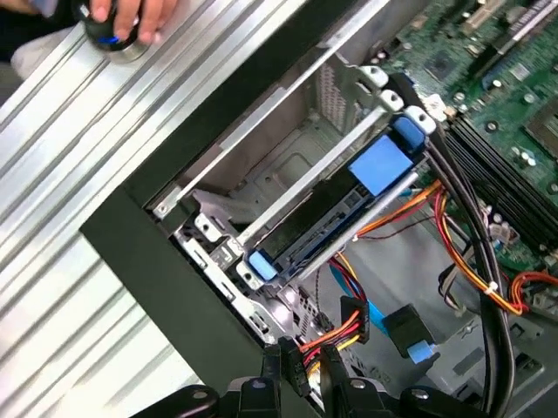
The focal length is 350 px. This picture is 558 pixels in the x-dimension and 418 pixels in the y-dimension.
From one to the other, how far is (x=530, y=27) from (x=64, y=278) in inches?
19.03

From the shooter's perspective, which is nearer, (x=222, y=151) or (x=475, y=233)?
(x=222, y=151)

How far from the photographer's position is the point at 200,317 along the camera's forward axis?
177 mm

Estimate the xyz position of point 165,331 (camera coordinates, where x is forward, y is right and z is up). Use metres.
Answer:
(0.179, -0.059, -0.062)

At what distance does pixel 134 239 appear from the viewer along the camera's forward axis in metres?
0.183

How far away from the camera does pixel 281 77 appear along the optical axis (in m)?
0.175

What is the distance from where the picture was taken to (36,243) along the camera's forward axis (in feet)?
1.260

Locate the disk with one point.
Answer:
[336,210]

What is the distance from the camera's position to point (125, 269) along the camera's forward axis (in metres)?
0.183

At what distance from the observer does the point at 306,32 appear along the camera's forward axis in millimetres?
172

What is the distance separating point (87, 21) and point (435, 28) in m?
0.335

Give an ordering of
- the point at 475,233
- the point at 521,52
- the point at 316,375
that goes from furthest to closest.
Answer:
the point at 521,52 > the point at 475,233 > the point at 316,375

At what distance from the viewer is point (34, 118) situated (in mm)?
385

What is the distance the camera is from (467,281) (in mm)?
328

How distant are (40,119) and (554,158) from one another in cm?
52.2

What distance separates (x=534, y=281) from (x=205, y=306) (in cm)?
28.1

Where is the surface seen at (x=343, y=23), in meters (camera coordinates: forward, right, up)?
(0.175, 0.033, 0.097)

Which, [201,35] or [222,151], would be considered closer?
[222,151]
